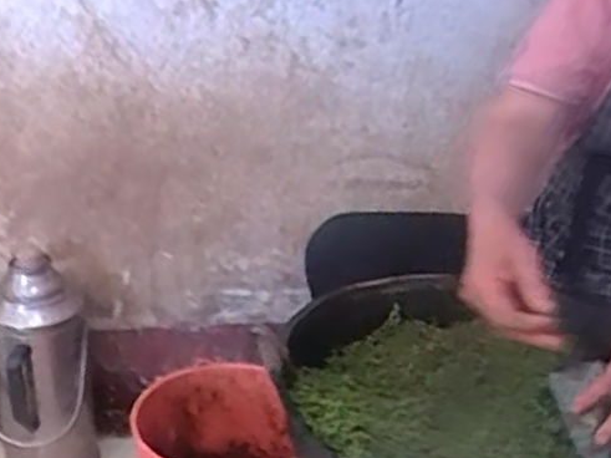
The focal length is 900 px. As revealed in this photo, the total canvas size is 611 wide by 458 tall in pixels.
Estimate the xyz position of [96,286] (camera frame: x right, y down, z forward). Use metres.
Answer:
(-0.354, 0.098, 1.504)

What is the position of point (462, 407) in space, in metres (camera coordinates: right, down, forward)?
(0.178, 0.204, 1.031)

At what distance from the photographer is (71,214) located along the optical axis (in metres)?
1.50

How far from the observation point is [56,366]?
135.9cm

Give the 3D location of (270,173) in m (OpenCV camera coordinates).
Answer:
(-0.059, -0.091, 1.513)

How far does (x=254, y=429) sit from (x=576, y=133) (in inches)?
24.49

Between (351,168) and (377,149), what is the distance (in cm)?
6.2

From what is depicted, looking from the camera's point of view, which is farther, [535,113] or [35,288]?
[35,288]

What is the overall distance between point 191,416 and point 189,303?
27.9cm

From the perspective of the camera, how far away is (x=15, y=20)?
53.64 inches

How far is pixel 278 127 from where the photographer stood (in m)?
1.49

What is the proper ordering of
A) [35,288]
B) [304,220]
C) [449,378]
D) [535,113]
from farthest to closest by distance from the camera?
[304,220] → [35,288] → [535,113] → [449,378]

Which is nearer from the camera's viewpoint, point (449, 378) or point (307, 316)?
point (449, 378)

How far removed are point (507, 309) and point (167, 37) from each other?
2.519 ft

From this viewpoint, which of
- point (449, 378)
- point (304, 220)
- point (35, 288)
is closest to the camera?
point (449, 378)

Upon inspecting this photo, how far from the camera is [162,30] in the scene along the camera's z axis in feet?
4.59

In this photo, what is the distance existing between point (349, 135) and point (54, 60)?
0.49 m

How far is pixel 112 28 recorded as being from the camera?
1.38 meters

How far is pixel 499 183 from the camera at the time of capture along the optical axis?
4.632 ft

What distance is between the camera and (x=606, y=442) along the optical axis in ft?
3.13

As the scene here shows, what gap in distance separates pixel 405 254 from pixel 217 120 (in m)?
0.40

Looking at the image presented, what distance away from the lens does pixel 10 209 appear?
4.847ft
